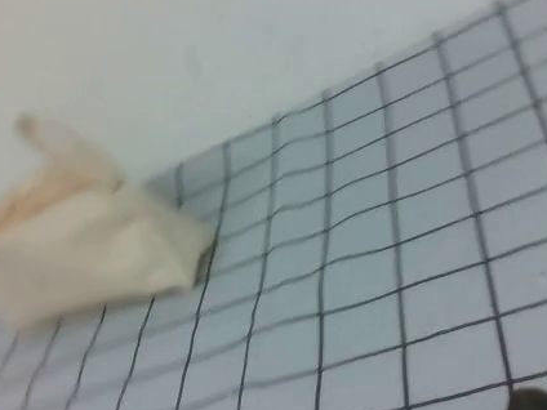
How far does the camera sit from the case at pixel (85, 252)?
53.2 cm
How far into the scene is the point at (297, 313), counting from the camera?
48.2 cm
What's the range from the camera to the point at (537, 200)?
44.7 cm
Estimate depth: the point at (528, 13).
59.4 cm
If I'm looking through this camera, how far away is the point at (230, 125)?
68.9 cm
